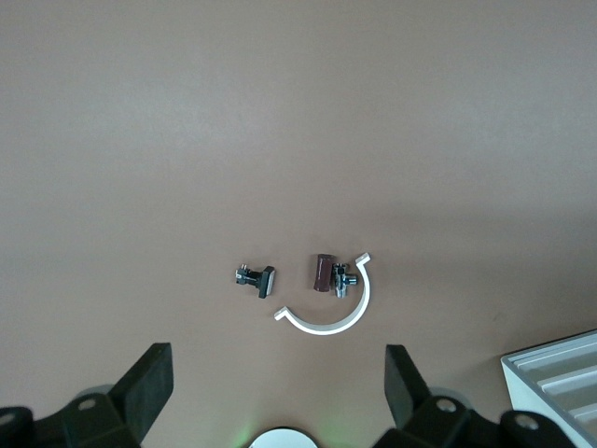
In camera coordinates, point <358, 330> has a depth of 0.66 m.
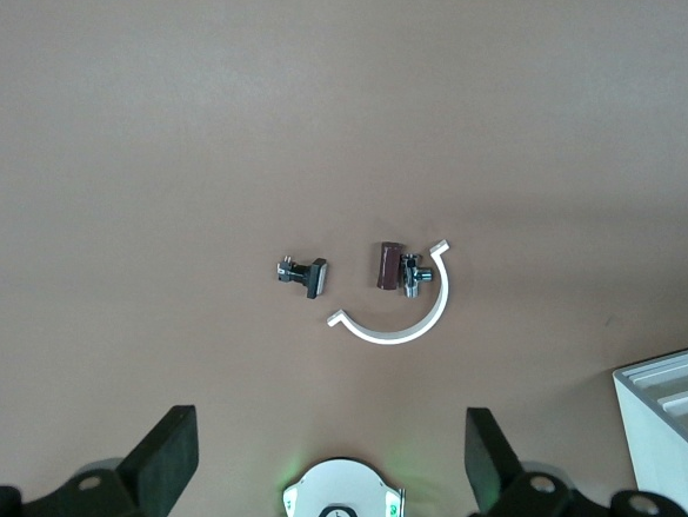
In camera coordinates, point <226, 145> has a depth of 0.60 m.
